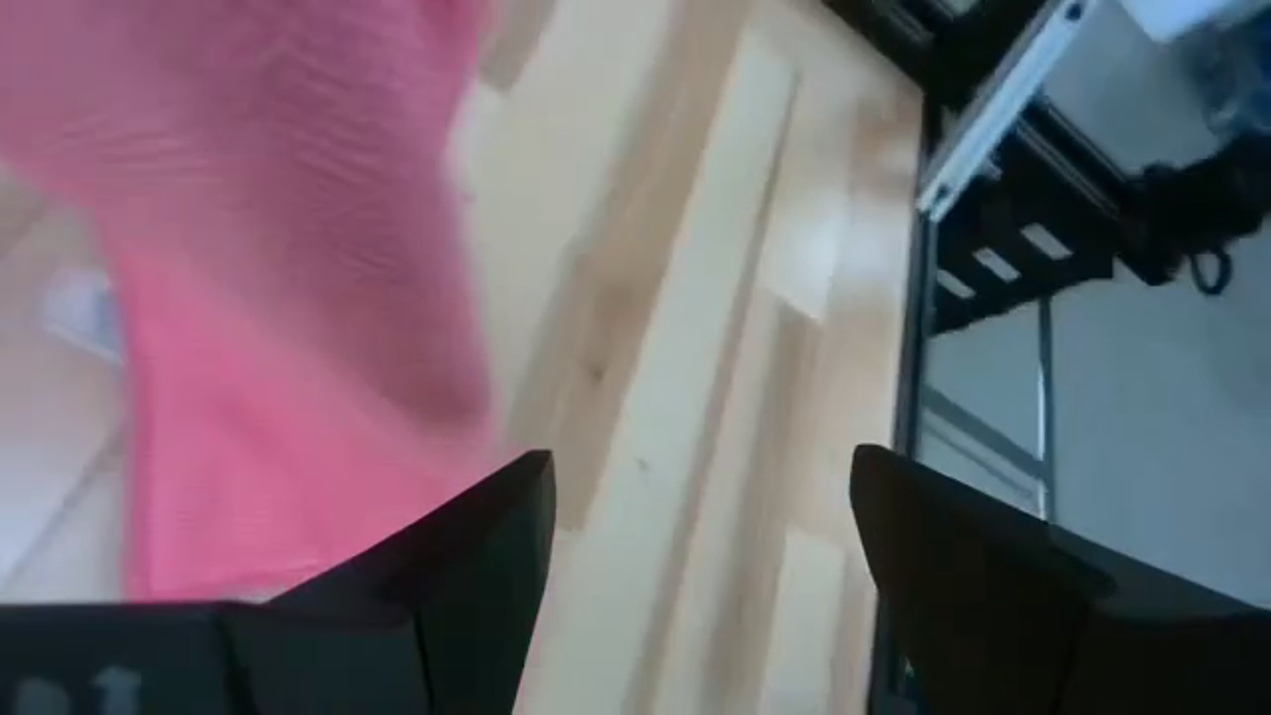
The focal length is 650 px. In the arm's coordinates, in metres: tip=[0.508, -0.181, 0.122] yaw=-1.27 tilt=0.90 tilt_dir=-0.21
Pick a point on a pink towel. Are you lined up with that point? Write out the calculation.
Pink towel: at (259, 298)
Where the gripper would land if lowered vertically: (478, 551)
Gap right in the image ≈ -0.076 m
Gap up in the image ≈ 0.066 m
Image right, in the arm's axes = (cos(yaw), sin(yaw)) = (cos(-1.27), sin(-1.27)) = (0.296, -0.955)
Image up, in the arm's axes = (-sin(yaw), cos(yaw)) = (0.955, 0.296)
Move = gap right · image right + gap up · image up = -0.076 · (0.296, -0.955) + 0.066 · (0.955, 0.296) = (0.041, 0.092) m
Goal = tip + move = (0.508, -0.181) + (0.041, 0.092) = (0.549, -0.089) m
Length of the move = √(0.041² + 0.092²) = 0.101 m
Lined up (within 0.02 m)? 0.101 ≥ 0.02, so no
